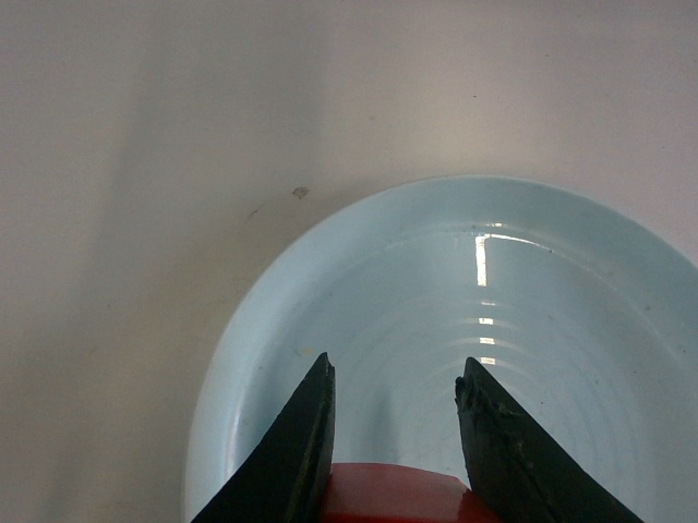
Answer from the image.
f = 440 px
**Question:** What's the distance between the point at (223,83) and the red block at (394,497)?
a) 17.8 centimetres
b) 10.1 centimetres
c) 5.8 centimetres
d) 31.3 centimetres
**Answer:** a) 17.8 centimetres

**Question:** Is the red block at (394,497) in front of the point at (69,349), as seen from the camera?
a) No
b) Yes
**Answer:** b) Yes

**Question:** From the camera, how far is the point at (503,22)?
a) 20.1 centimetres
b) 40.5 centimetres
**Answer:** a) 20.1 centimetres

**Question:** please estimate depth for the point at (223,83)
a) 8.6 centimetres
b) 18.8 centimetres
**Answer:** b) 18.8 centimetres

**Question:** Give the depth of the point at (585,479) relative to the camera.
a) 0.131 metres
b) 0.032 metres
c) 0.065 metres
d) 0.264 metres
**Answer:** c) 0.065 metres

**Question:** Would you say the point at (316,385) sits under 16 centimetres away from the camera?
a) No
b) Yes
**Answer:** b) Yes

